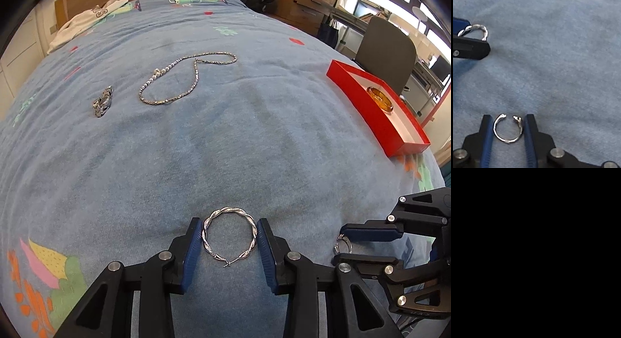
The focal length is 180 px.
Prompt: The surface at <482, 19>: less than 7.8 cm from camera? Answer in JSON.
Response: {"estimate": false}

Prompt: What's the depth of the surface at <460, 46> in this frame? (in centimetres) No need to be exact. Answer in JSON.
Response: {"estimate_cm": 12}

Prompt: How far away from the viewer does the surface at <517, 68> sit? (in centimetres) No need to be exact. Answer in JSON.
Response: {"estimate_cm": 13}

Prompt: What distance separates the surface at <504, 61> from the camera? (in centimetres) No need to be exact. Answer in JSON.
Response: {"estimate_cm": 14}

